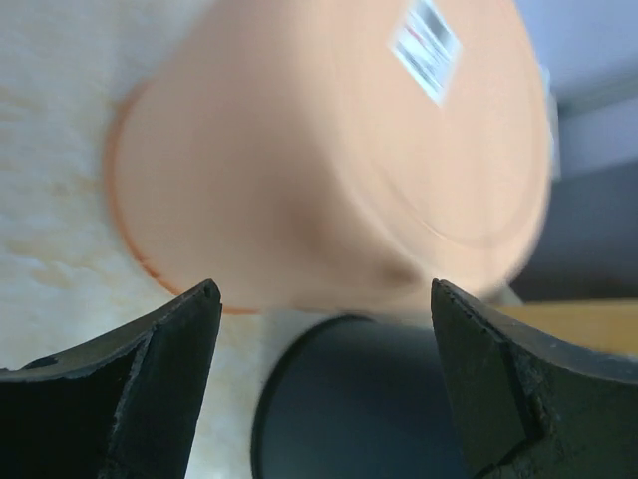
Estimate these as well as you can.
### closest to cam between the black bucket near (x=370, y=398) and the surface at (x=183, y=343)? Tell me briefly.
The surface at (x=183, y=343), by the look of it.

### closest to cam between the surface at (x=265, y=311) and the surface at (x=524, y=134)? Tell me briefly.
The surface at (x=524, y=134), by the look of it.

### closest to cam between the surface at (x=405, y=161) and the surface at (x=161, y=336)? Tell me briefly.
The surface at (x=161, y=336), by the look of it.

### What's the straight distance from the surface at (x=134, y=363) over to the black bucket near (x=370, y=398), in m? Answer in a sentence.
It comes to 0.241 m.

